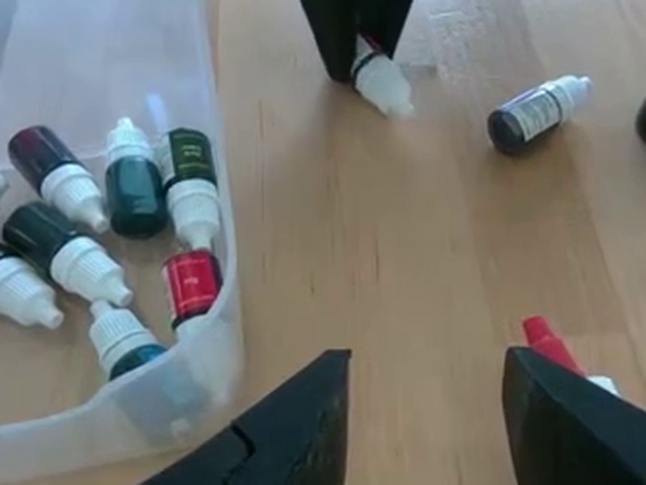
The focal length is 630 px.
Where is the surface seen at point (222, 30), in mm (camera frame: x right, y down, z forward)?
(-45, -95, 287)

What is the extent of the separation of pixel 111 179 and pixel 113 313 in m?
0.052

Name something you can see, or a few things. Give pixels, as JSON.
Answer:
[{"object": "clear plastic box", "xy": [183, 30]}, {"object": "red bottle", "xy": [557, 350]}]

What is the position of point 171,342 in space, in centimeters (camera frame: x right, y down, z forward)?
(-4.9, 3.3, 20.7)

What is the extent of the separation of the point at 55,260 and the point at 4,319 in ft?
0.096

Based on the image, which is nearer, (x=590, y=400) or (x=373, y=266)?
(x=590, y=400)

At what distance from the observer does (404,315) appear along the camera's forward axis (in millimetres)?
212

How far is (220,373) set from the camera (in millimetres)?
186

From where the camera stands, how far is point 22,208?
0.697 feet

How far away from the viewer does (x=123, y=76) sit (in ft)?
0.862

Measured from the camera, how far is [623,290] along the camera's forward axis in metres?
0.216

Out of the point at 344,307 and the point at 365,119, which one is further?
the point at 365,119

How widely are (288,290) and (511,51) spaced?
15.3 centimetres

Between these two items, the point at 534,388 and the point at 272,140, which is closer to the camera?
the point at 534,388

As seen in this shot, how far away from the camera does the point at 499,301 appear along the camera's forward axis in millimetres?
214

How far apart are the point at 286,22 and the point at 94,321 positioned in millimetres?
160

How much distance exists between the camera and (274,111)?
0.261m

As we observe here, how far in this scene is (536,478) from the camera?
0.280 feet
